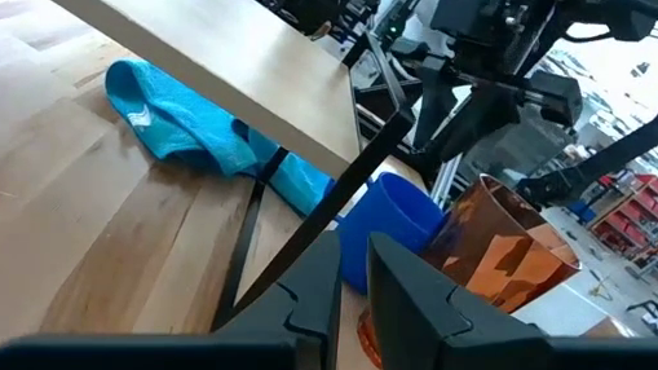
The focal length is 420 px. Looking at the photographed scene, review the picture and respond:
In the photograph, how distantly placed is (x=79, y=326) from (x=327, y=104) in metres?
0.177

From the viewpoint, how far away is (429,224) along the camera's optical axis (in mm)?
406

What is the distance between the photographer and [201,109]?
1.322ft

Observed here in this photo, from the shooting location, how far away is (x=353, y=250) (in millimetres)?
392

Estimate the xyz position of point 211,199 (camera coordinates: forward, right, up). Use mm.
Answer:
(357, -101, -13)

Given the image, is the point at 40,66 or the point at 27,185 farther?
the point at 40,66

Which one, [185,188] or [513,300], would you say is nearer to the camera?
[513,300]

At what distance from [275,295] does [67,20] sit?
481mm

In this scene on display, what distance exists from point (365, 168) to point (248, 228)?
0.193 metres

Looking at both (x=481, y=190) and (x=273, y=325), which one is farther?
(x=481, y=190)

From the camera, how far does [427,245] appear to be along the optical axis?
309 mm

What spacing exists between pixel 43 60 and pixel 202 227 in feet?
0.671

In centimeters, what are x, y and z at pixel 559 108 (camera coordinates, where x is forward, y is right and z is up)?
(37.4, 20.5, 6.9)

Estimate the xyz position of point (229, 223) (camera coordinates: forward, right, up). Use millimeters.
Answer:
(349, -83, -32)

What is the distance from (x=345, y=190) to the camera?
7.86 inches

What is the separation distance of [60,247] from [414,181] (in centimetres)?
60.8

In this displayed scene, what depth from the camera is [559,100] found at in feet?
1.221

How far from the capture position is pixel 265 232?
0.372 metres

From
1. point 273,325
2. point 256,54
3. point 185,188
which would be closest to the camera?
point 273,325

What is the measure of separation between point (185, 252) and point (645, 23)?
1.326 ft

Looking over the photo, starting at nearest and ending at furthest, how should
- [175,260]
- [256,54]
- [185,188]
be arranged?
[256,54]
[175,260]
[185,188]

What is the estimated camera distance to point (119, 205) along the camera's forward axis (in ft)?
0.944

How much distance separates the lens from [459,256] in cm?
27.9
